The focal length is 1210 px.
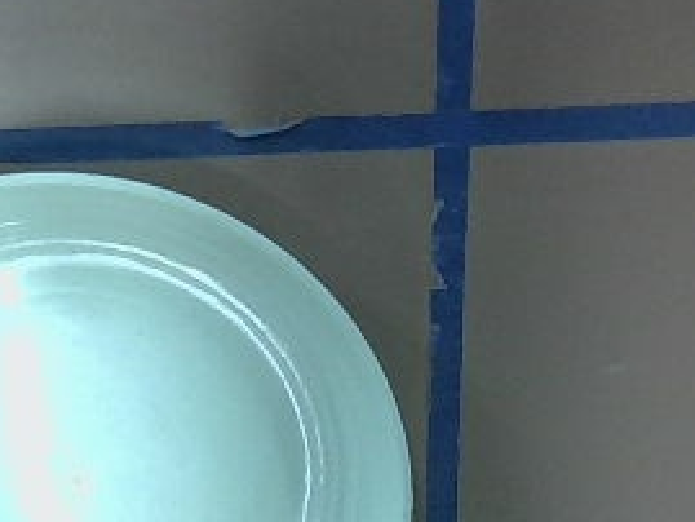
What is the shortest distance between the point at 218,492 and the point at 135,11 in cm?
14.0

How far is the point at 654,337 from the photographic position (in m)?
0.36

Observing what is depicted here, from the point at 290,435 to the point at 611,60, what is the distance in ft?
0.45

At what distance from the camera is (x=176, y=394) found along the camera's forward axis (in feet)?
1.14

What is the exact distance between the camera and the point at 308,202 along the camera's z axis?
1.120 ft

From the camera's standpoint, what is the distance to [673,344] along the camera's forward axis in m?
0.36

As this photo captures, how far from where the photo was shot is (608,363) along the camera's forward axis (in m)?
0.36

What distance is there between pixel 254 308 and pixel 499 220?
0.242 ft

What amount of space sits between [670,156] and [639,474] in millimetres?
98

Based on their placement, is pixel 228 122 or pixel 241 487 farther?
pixel 241 487

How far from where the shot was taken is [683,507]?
0.38 meters

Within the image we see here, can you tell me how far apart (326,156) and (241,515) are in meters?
0.11

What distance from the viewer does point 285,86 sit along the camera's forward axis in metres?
0.33

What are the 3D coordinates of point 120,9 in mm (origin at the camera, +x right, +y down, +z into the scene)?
(-60, -66, 323)

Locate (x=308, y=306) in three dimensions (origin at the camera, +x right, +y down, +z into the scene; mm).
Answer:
(-11, 12, 329)

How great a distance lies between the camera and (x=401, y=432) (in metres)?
0.34

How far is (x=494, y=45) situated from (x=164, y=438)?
0.14 metres

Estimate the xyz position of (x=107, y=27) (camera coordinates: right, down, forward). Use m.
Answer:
(-0.064, -0.062, 0.324)

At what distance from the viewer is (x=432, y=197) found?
0.34 m
